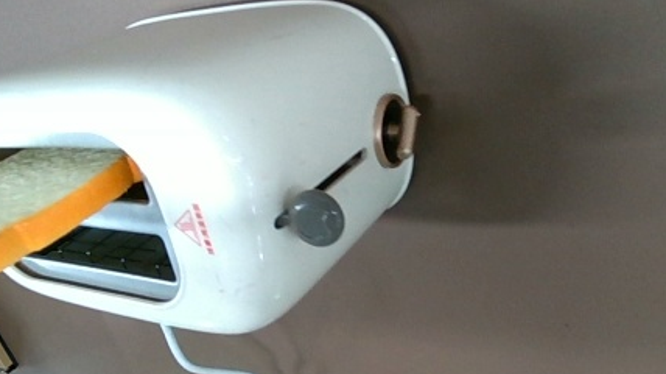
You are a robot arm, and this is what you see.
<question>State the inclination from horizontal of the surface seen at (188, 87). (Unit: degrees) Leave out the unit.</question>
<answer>71</answer>
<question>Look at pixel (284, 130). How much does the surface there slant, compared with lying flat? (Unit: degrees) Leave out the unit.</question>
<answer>87</answer>
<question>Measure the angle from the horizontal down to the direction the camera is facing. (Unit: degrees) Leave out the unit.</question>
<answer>50</answer>
